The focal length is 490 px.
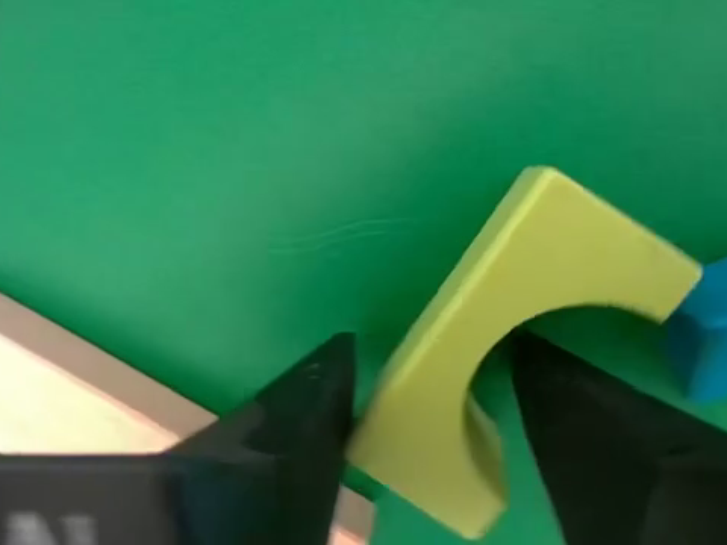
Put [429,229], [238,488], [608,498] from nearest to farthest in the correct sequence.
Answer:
[238,488] → [608,498] → [429,229]

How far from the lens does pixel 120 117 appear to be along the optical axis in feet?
0.36

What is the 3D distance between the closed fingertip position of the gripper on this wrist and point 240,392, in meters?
0.05

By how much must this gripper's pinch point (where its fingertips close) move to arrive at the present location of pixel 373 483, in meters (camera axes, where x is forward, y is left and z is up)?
(0.005, 0.014, -0.029)

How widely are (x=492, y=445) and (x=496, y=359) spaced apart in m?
0.02

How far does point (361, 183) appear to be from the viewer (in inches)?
3.96

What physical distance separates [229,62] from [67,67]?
3.7cm

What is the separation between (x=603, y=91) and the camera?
0.09m

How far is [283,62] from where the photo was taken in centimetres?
9.9

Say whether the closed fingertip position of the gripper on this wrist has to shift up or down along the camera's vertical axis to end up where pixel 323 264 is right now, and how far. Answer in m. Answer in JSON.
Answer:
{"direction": "up", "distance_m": 0.022}

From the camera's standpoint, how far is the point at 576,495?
79mm

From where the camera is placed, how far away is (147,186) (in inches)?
4.34

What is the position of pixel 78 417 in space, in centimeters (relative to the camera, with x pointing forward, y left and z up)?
(10.9, 6.2, -3.1)

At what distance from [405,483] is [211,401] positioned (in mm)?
53

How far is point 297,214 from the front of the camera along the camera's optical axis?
10.5cm

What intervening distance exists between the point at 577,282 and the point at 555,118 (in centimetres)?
3.5

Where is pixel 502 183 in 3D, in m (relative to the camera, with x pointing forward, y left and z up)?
(0.095, -0.027, 0.017)

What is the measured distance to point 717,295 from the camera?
0.08 metres

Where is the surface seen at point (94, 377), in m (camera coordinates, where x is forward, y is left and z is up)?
(0.111, 0.059, -0.023)

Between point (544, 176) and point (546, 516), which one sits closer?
point (544, 176)

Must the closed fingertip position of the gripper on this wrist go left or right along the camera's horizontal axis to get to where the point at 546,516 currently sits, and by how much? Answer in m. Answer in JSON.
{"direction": "right", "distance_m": 0.024}

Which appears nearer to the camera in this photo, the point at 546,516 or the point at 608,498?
the point at 608,498

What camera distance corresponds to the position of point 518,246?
7.5 centimetres

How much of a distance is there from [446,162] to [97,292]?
0.09m

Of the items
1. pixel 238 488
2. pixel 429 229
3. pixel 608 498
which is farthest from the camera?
pixel 429 229

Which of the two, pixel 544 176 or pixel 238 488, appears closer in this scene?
pixel 238 488

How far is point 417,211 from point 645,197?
0.143ft
